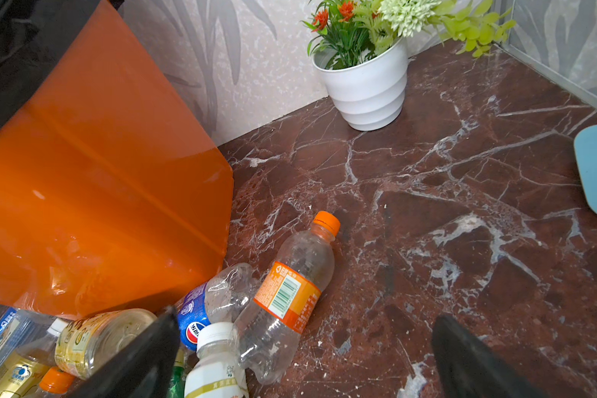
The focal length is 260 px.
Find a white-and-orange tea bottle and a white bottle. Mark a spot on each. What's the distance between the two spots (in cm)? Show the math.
White-and-orange tea bottle: at (271, 322), depth ≈ 22.9 cm
White bottle: at (216, 386), depth ≈ 21.8 cm
Gap across the image ≈ 6.4 cm
Depth gap = 22.9 - 21.8 = 1.1 cm
Distance = √(gap across the image² + depth gap²) = √(6.4² + 1.1²) = 6.5 cm
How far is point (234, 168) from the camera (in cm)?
49.7
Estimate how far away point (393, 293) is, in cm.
25.7
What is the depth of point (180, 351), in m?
0.281
